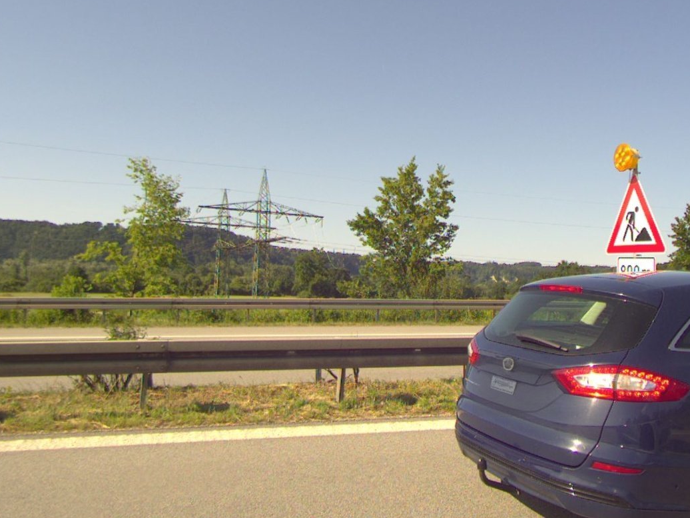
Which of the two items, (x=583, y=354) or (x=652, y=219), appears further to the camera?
(x=652, y=219)

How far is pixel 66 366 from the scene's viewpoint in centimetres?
603

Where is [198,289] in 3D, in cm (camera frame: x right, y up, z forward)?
(-499, -97, 2263)

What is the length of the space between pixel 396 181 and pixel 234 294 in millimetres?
10519

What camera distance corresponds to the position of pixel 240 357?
6412 millimetres

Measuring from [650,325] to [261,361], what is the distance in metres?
3.99

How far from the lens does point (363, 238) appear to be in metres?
26.9

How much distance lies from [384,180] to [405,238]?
334 cm

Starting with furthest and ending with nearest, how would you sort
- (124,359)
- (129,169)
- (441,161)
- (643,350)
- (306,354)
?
(441,161) → (129,169) → (306,354) → (124,359) → (643,350)

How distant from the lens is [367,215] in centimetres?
2710

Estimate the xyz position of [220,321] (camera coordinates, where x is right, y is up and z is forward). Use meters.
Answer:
(-3.50, -1.71, 18.77)

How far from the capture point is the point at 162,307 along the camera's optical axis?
22.4m

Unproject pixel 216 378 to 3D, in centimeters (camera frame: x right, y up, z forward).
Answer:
(-192, -171, 989)

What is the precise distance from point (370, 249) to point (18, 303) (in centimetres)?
1461

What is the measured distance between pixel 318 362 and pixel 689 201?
36797 mm

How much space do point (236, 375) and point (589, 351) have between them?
24.4 feet

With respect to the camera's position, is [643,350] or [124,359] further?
[124,359]

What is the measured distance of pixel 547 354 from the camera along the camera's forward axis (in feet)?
11.3

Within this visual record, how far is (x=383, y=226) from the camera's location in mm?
26915

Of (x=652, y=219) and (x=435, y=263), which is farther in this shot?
(x=435, y=263)

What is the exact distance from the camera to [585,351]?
11.0ft

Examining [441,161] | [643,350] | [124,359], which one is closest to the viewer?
[643,350]

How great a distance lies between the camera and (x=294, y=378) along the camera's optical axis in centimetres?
913
